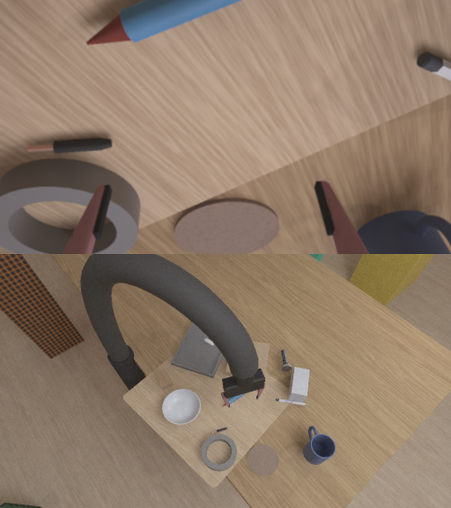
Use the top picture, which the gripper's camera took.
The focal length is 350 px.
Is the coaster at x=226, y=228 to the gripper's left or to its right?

Should be right.

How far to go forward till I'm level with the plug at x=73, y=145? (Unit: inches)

Something like 2.5 in.

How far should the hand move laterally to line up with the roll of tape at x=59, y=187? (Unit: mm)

Something like 96 mm left.

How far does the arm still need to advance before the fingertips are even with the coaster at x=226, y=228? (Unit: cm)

The coaster at x=226, y=228: 7.4 cm.

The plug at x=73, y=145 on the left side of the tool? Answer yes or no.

Yes.

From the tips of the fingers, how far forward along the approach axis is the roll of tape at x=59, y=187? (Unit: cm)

Approx. 4.5 cm.

